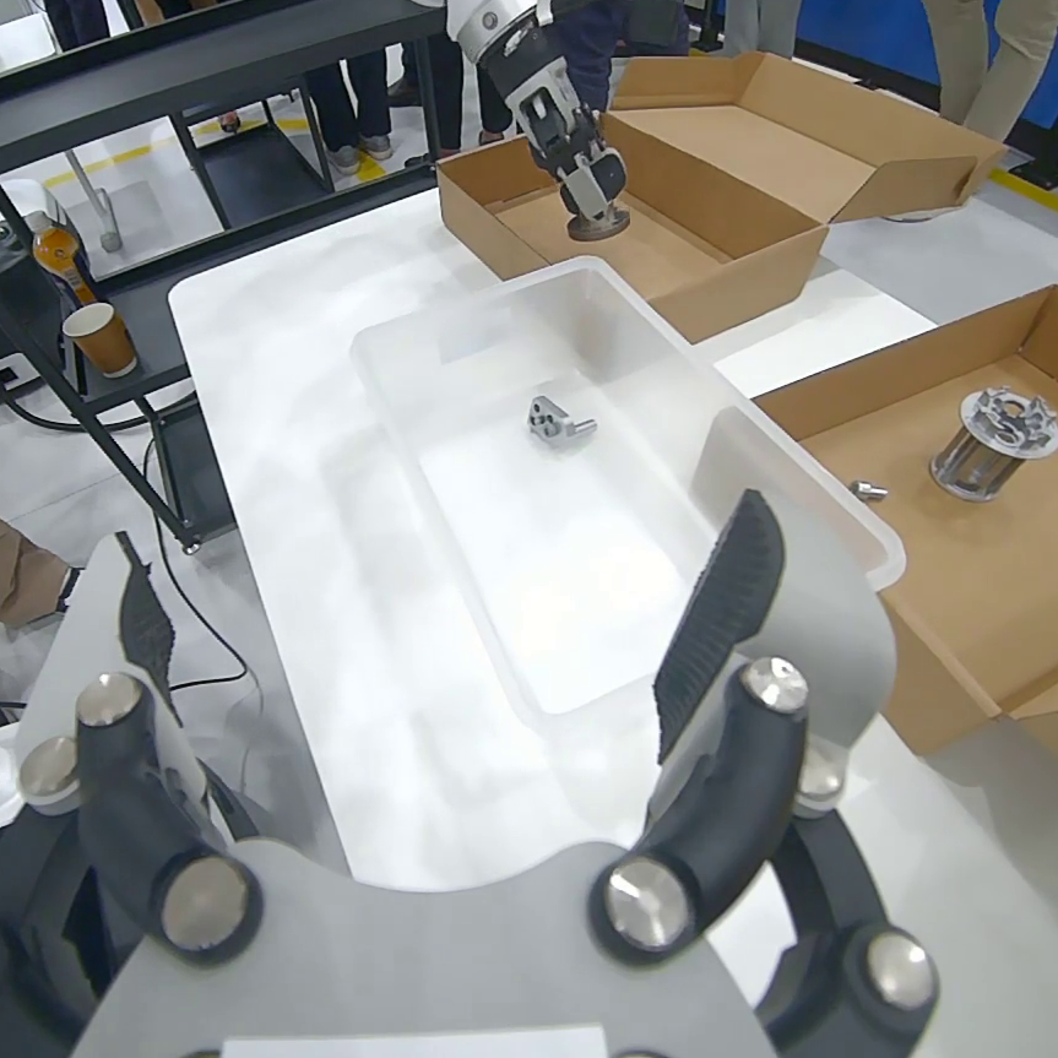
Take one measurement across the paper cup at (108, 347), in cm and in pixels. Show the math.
Actual span: about 11.9 cm
Edge pixels: (81, 308), (127, 374)
Apparent span = sqrt((127 - 81)^2 + (374 - 308)^2) = 80 px
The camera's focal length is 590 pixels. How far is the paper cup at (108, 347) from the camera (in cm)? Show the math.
Distance from the camera = focal length * actual span / apparent span = 590 * 11.9 / 80 = 87.8 cm
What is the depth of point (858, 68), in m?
1.874
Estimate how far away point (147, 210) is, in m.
2.156
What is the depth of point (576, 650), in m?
0.350
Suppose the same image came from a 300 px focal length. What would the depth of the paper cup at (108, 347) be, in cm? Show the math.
Distance from the camera = focal length * actual span / apparent span = 300 * 11.9 / 80 = 44.6 cm
